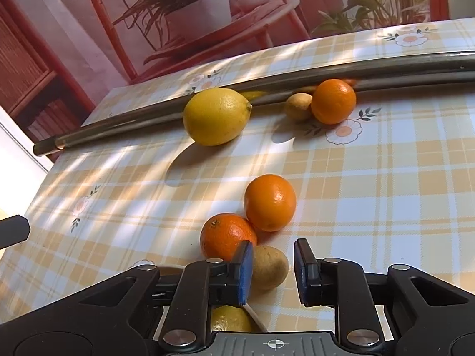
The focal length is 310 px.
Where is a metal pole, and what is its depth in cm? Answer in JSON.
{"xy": [453, 70], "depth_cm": 21.8}
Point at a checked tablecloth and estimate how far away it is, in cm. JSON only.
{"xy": [453, 195], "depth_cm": 17.3}
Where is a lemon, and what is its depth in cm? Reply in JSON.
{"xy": [217, 116], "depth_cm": 26.2}
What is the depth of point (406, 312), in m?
0.07
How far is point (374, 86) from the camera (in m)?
0.25
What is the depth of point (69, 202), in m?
0.35
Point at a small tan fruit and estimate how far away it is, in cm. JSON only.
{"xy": [298, 106], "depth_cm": 25.9}
